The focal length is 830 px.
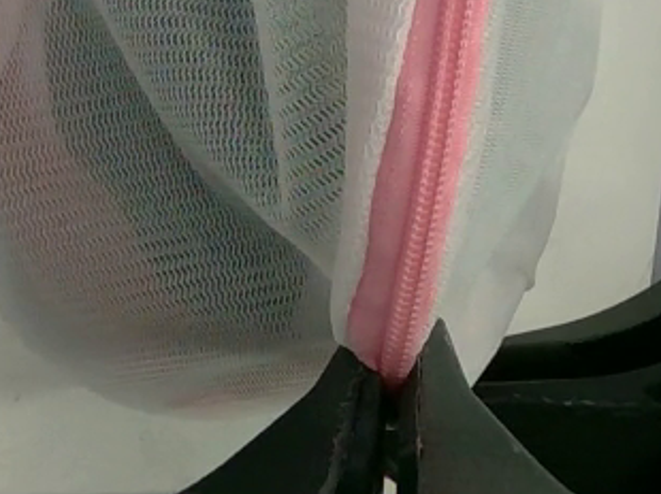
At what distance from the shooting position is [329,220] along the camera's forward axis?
0.128 m

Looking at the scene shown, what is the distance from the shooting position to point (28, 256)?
0.166 m

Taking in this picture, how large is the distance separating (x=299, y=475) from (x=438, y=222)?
42 millimetres

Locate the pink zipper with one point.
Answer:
[450, 37]

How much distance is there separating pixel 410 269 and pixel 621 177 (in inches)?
20.66

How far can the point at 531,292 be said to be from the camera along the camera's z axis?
501 mm

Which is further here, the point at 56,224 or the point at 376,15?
the point at 56,224

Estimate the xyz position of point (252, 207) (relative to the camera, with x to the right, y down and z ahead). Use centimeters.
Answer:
(-1.3, -0.7, 15.0)

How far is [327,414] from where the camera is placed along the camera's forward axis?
101 mm

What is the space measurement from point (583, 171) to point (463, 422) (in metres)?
0.469

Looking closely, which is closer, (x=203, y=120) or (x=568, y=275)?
(x=203, y=120)

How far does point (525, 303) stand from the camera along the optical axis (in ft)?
1.630

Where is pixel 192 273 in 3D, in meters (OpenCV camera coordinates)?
(-0.025, 0.005, 0.160)

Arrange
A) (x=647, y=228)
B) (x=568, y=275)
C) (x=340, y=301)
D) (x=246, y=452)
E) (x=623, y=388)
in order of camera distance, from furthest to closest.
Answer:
(x=647, y=228), (x=568, y=275), (x=623, y=388), (x=340, y=301), (x=246, y=452)

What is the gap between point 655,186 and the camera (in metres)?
0.662

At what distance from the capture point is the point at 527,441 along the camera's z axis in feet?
0.663

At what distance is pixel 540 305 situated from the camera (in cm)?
51.7

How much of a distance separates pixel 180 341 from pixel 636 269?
0.563 m

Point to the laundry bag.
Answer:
(190, 58)
